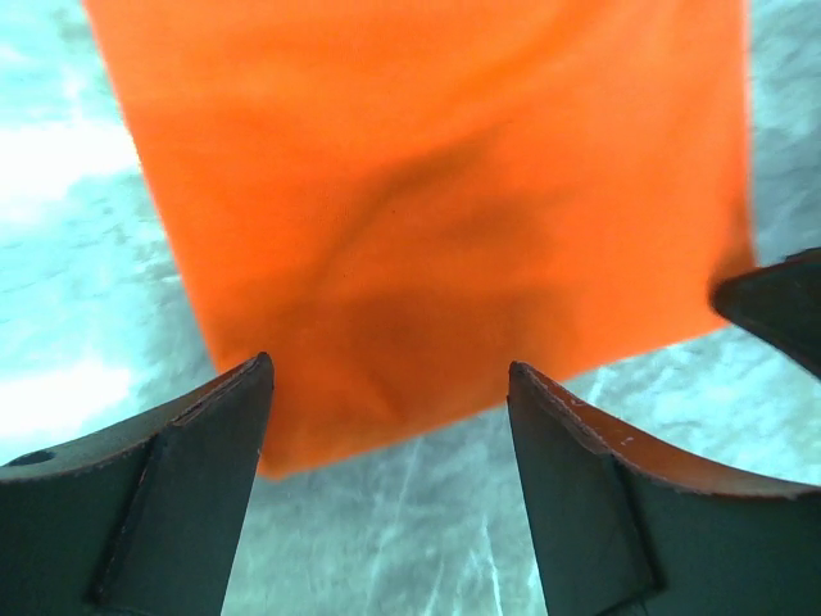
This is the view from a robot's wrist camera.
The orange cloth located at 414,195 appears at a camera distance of 0.167m.
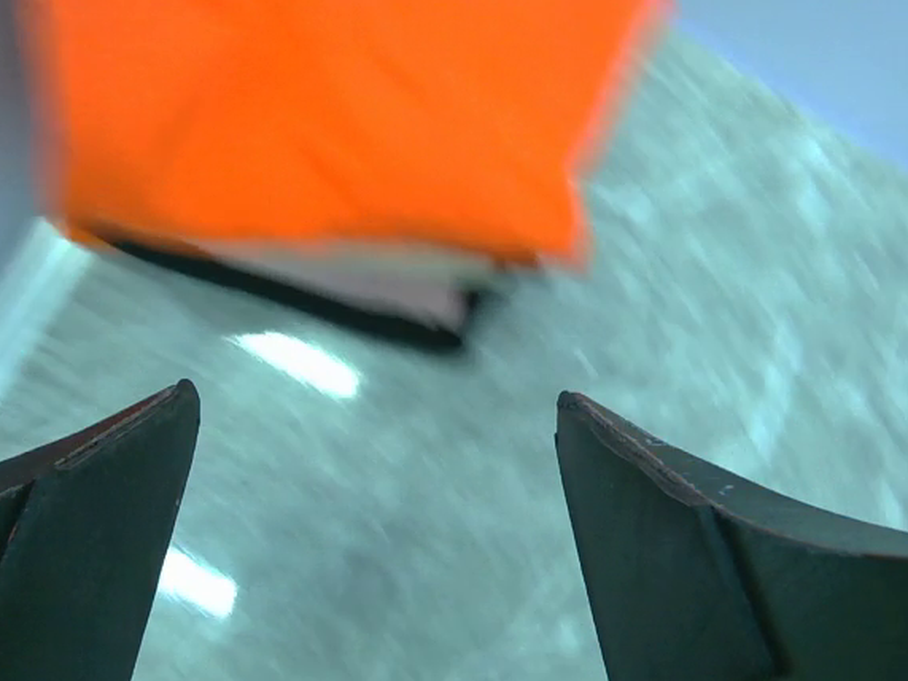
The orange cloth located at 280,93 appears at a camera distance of 0.253m.
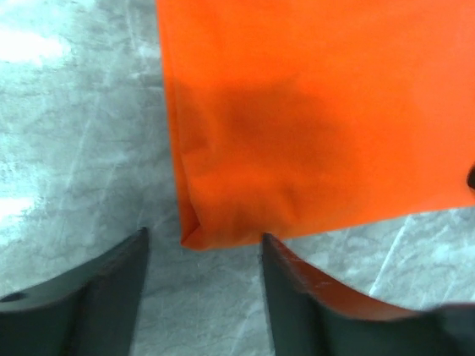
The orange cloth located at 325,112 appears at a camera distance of 0.159m.
